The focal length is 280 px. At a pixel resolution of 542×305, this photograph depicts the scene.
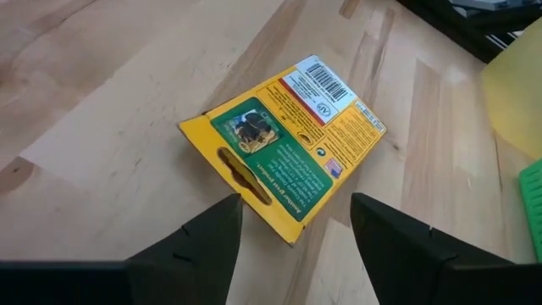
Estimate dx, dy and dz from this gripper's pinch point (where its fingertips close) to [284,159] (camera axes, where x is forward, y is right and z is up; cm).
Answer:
(1.3, -0.5, 1.7)

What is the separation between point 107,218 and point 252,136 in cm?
6.4

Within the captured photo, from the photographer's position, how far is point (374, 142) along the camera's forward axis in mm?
152

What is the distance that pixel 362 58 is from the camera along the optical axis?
8.06 inches

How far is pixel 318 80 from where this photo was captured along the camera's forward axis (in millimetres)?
155

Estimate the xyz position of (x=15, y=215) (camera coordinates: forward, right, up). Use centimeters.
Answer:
(8.9, -8.4, -2.0)

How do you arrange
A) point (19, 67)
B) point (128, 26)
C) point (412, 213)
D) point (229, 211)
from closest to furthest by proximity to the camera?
1. point (229, 211)
2. point (19, 67)
3. point (128, 26)
4. point (412, 213)

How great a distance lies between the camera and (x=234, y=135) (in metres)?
0.12

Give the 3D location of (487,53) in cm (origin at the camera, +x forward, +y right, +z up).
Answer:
(30.2, 23.8, 11.3)

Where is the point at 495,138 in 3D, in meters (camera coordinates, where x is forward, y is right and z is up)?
(0.231, 0.189, 0.014)

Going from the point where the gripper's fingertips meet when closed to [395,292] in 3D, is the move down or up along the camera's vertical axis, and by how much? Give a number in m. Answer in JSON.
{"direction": "down", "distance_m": 0.020}

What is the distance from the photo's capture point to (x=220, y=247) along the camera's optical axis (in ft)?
0.25

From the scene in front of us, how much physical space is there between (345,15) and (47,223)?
0.754 feet

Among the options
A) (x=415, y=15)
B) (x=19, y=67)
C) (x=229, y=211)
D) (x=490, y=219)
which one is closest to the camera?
(x=229, y=211)

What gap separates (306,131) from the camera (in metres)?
0.14

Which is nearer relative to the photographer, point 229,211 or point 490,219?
point 229,211

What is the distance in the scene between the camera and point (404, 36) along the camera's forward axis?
24.4 centimetres

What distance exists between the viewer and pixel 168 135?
0.12 m

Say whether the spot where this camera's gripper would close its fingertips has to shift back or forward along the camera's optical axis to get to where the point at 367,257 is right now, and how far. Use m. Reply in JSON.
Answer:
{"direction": "back", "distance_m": 0.018}

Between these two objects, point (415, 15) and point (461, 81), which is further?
point (415, 15)

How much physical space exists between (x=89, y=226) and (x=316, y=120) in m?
0.11

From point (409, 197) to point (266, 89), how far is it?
10.6 cm

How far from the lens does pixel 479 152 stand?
0.21m

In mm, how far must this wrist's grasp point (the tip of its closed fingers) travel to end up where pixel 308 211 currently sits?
9

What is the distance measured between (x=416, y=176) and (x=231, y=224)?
0.443 feet

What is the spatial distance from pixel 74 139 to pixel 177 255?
79 millimetres

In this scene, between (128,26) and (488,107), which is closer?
(128,26)
